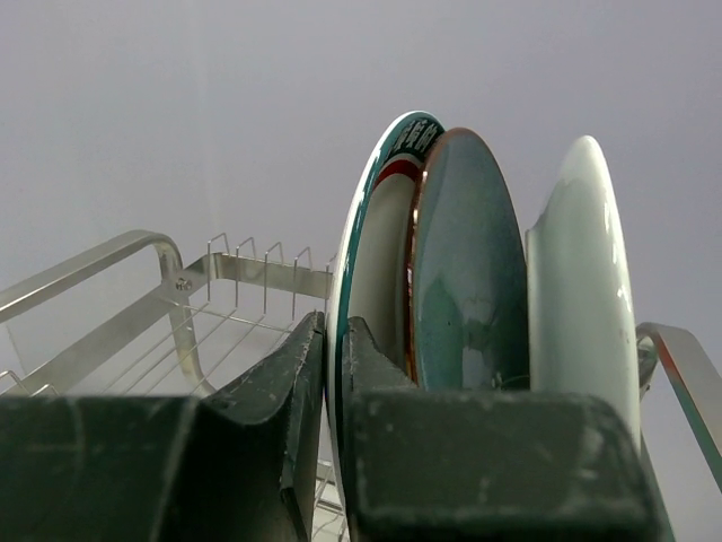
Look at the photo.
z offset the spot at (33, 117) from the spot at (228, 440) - 477 millimeters.
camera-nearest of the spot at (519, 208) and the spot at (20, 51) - The spot at (519, 208).
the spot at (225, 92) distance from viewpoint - 457 millimeters.
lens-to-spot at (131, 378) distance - 684 millimeters.
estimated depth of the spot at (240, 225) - 518 millimeters.
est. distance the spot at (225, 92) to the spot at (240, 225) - 145 millimeters.
